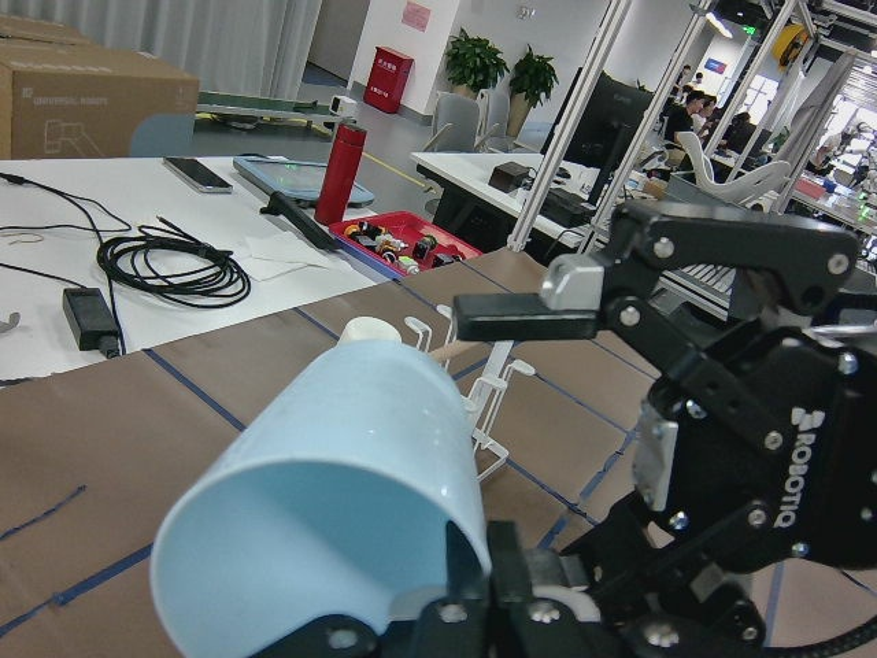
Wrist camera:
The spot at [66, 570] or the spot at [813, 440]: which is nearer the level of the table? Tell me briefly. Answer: Of the spot at [66, 570] and the spot at [813, 440], the spot at [66, 570] is lower.
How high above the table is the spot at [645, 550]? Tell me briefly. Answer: Relative to the table, the height of the spot at [645, 550] is 33.0 cm.
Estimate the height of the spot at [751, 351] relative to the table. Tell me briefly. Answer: The spot at [751, 351] is 40.3 cm above the table.
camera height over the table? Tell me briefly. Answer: The lens's height over the table is 46.4 cm.
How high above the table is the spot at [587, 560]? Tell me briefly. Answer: Relative to the table, the height of the spot at [587, 560] is 31.2 cm.
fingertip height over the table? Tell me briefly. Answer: The fingertips are 34.7 cm off the table.
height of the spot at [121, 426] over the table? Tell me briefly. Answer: The spot at [121, 426] is 0.0 cm above the table.
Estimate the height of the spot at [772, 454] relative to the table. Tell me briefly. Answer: Measured up from the table, the spot at [772, 454] is at 38.0 cm.
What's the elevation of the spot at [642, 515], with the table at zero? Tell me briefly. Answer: Relative to the table, the height of the spot at [642, 515] is 34.0 cm.
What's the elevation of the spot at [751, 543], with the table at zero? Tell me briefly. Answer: The spot at [751, 543] is 35.0 cm above the table.
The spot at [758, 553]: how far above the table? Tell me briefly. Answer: Relative to the table, the height of the spot at [758, 553] is 34.7 cm.
